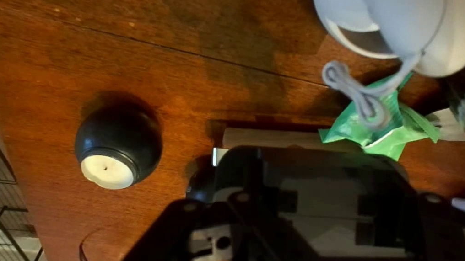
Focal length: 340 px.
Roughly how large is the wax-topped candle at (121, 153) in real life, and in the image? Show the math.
True size ≈ 6.8 cm
Endpoints: (104, 108), (133, 184)
Size in pixels = √((133 - 104)² + (184 - 108)²) = 81 px
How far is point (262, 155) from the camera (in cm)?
15.7
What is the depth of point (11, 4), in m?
0.231
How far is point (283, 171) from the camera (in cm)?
14.2
